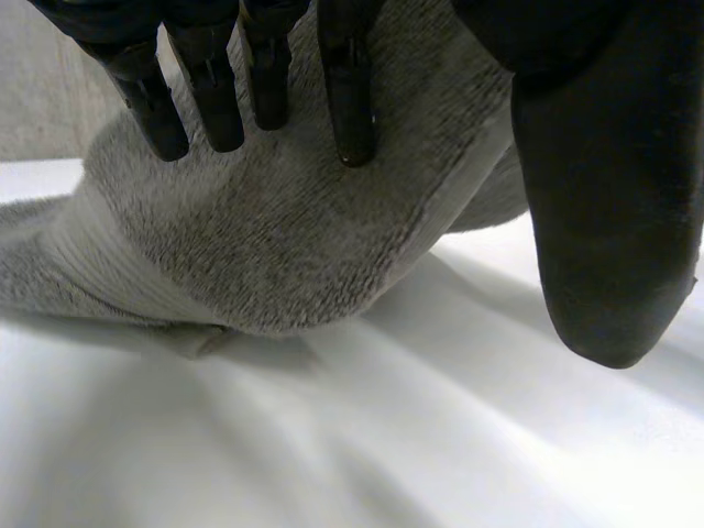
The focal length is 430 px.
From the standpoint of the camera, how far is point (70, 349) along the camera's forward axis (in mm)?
225

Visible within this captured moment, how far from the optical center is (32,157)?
0.535 meters

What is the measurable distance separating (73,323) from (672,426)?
0.325 metres

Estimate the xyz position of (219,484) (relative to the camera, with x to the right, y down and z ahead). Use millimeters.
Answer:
(-53, 86, 171)

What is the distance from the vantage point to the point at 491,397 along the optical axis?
0.735 feet

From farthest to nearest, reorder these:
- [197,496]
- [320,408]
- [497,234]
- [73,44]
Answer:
[73,44]
[497,234]
[320,408]
[197,496]

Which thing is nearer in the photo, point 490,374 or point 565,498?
point 565,498

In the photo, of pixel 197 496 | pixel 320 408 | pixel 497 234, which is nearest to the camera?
pixel 197 496

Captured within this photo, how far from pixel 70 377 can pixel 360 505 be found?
151 mm

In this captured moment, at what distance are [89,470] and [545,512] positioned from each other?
18.3 centimetres

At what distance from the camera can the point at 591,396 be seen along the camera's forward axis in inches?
9.03

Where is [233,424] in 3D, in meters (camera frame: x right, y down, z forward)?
(-0.054, 0.071, 0.196)

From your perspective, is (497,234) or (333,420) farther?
(497,234)

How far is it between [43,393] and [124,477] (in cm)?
6.7

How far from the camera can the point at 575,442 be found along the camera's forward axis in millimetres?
203

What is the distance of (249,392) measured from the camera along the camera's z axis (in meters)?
0.213

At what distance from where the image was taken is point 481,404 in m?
0.220

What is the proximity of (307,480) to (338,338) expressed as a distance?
3.58 inches

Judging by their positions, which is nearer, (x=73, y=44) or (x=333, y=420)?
(x=333, y=420)

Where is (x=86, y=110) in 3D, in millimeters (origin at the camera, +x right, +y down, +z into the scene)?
(-344, -203, 552)

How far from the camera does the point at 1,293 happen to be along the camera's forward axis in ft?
0.792

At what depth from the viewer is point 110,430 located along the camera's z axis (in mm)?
186

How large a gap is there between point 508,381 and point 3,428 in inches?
9.40
